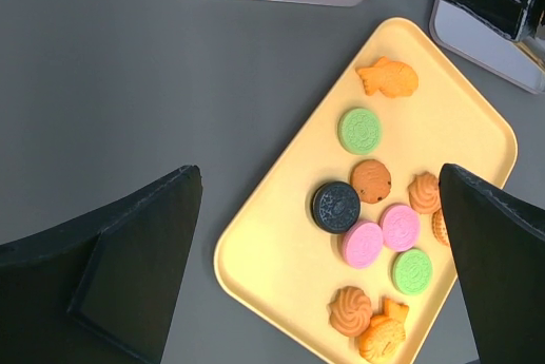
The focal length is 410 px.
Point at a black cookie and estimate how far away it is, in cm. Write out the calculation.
Location: (335, 208)
Endpoints: (336, 182), (336, 233)
Size in pixels = 233 - 182 = 51 px
True size: about 4.5 cm
Depth = focal length * true size / size in pixels = 410 * 4.5 / 51 = 36.2 cm
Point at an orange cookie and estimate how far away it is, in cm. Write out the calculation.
Location: (424, 189)
Endpoints: (422, 175), (426, 213)
Size in pixels = sqrt((426 - 422)^2 + (213 - 175)^2) = 38 px
True size: about 3.8 cm
Depth = focal length * true size / size in pixels = 410 * 3.8 / 38 = 41.0 cm
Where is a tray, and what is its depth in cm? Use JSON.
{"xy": [281, 266], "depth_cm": 35.0}
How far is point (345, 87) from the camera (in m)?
0.391
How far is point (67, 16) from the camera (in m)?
0.305
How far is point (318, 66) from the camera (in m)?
0.385
